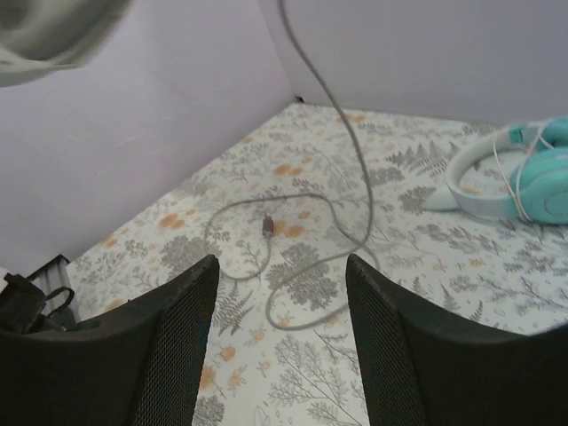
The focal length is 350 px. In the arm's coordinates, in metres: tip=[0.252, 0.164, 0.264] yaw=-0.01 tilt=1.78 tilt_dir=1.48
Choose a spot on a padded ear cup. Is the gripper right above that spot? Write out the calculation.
Padded ear cup: pixel (543, 186)
Spot straight below the gripper: below the image
Gap right in the image ≈ 0.226 m
Gap up in the image ≈ 0.205 m
Image right, in the arm's axes = (cos(yaw), sin(yaw)) = (cos(-0.01), sin(-0.01)) = (1.000, -0.010)
Image up, in the arm's axes = (-sin(yaw), cos(yaw)) = (0.010, 1.000)
Move = gap right · image right + gap up · image up = 0.226 · (1.000, -0.010) + 0.205 · (0.010, 1.000) = (0.228, 0.203) m
New position = tip + move = (0.252, 0.164) + (0.228, 0.203) = (0.480, 0.367) m
Length of the move = √(0.228² + 0.203²) = 0.305 m
Lined up (within 0.02 m)? 0.305 ≥ 0.02, so no
